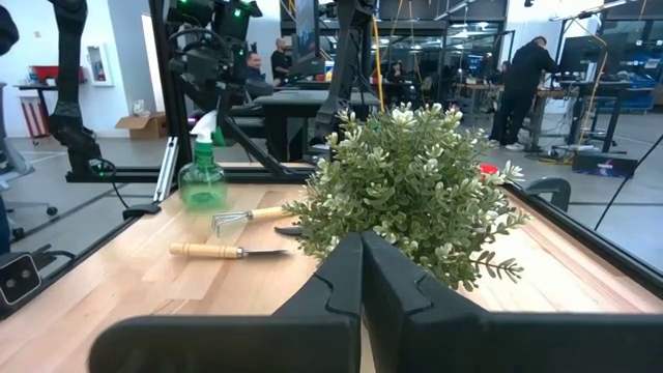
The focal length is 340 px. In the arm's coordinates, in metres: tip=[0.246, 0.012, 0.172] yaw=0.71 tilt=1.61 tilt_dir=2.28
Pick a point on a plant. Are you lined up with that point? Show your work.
Plant: at (401, 187)
Spot straight below the gripper: below the picture
Offset right in the picture ~ 0.042 m
Offset up in the picture ~ 0.134 m
Picture right, in the arm's axes = (cos(yaw), sin(yaw)) = (cos(0.71), sin(0.71)) = (0.758, 0.652)
Picture up, in the arm's axes = (-sin(yaw), cos(yaw)) = (-0.652, 0.758)
Move = offset right * picture right + offset up * picture up = 0.042 * (0.758, 0.652) + 0.134 * (-0.652, 0.758) = (-0.056, 0.129) m
Goal = tip + move = (0.246, 0.012) + (-0.056, 0.129) = (0.190, 0.141) m
Distance to move = sqrt((-0.056)**2 + 0.129**2) = 0.141 m
Lined up (within 0.02 m)? 0.141 >= 0.02, so no
